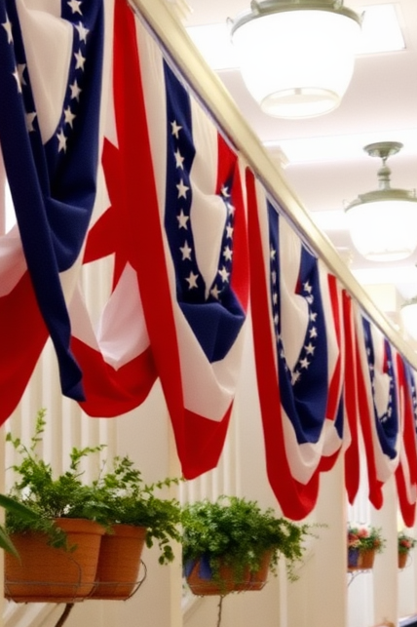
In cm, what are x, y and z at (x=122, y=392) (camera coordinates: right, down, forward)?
(-15, 13, 222)

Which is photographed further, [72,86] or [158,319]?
[158,319]

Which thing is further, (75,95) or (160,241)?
(160,241)

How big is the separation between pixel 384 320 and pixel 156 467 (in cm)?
330

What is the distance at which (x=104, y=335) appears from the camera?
2.37m

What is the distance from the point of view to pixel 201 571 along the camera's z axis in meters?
3.81

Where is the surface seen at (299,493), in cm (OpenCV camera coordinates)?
(26, 51, 367)

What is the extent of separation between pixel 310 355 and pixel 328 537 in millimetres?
1767

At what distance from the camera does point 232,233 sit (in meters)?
2.92

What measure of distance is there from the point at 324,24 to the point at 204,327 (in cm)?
157

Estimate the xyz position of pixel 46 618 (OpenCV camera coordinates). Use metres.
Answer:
(-0.52, 0.98, 4.15)

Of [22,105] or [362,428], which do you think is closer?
[22,105]

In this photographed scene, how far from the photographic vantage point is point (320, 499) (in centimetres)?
563

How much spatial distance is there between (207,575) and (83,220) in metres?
2.17

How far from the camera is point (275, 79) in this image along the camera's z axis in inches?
153

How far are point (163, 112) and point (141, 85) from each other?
0.10m

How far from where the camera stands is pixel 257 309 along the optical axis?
3.32 meters

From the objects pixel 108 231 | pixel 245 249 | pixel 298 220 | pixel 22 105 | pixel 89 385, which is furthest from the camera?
pixel 298 220

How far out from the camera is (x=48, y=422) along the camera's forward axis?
4142mm

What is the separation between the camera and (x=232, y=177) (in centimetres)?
314

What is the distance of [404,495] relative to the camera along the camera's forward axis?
269 inches

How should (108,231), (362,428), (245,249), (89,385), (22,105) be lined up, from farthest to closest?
(362,428), (245,249), (108,231), (89,385), (22,105)

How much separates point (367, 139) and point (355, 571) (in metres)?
2.21
